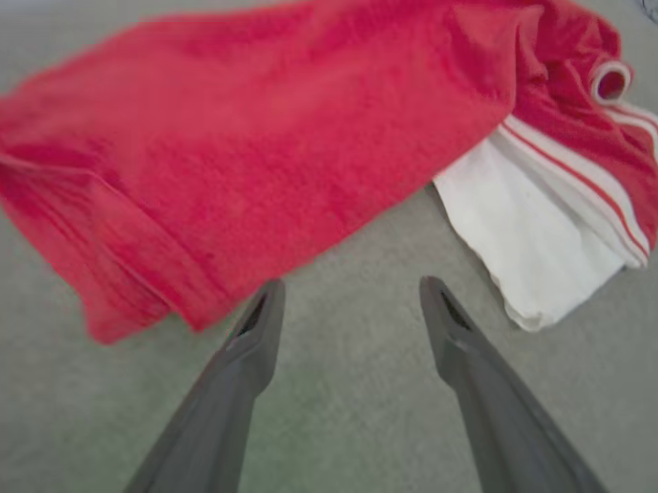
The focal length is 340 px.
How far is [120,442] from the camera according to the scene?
127mm

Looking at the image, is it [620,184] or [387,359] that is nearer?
[387,359]

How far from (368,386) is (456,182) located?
0.118 metres

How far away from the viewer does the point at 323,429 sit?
0.444ft

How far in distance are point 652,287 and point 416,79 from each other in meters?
0.185

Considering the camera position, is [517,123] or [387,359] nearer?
[387,359]

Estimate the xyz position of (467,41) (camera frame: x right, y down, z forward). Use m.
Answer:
(0.083, -0.124, 0.191)

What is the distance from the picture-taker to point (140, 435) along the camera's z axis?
0.421 ft

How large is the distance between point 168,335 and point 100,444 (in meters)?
0.043

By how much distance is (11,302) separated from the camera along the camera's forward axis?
14.5cm

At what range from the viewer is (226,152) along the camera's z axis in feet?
0.541

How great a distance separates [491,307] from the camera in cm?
16.1

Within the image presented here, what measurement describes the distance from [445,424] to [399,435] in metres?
0.021

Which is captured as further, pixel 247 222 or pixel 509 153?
pixel 509 153

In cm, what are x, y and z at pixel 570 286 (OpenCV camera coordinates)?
(12.7, 2.1, 16.8)

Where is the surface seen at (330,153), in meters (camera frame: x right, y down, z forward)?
(0.001, -0.048, 0.173)

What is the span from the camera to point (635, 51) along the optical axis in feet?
0.904

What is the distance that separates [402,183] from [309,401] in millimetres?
111

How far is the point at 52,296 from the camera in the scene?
0.147 m

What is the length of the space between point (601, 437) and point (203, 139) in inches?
9.32

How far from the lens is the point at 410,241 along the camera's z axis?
16.8 cm
